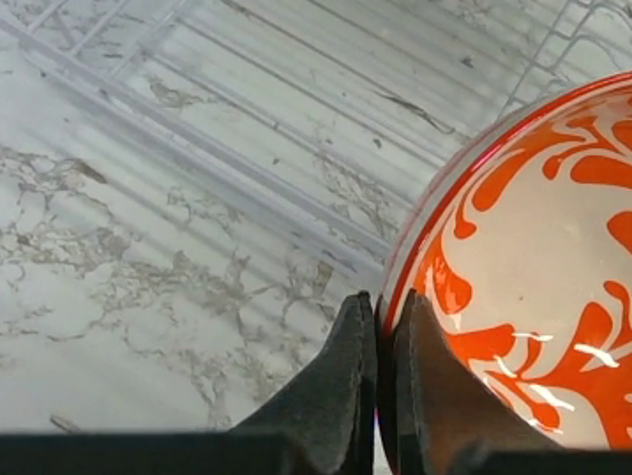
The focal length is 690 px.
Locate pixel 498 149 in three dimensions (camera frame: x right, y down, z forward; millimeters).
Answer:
(34, -16, 124)

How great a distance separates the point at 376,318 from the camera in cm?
12.8

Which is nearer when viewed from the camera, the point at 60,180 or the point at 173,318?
the point at 173,318

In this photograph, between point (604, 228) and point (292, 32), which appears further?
point (292, 32)

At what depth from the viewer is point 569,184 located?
0.546 ft

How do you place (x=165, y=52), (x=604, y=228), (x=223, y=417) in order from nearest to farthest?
(x=604, y=228) < (x=223, y=417) < (x=165, y=52)

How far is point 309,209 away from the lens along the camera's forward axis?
1.255ft

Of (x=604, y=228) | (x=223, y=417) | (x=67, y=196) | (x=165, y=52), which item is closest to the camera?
(x=604, y=228)

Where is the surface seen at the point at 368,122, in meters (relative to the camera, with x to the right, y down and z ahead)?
(0.031, -0.068, 0.406)

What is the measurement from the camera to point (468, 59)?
0.427 m

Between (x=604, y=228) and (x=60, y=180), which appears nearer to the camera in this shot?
(x=604, y=228)

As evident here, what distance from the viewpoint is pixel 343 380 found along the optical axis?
0.097m

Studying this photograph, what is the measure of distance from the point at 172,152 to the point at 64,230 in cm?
6.9

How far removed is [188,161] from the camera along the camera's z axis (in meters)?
0.391

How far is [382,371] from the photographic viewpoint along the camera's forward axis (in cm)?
10.0

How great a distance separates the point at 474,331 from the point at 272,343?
0.193m

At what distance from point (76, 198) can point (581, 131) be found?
0.965ft

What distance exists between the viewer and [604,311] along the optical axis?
18.0cm

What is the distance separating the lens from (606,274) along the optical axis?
177 mm

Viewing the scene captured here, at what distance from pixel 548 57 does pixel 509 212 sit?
30.3 centimetres

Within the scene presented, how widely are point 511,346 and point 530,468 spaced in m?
0.155

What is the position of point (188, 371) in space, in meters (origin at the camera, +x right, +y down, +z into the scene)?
(-0.062, 0.066, 0.350)

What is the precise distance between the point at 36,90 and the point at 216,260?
14.3cm
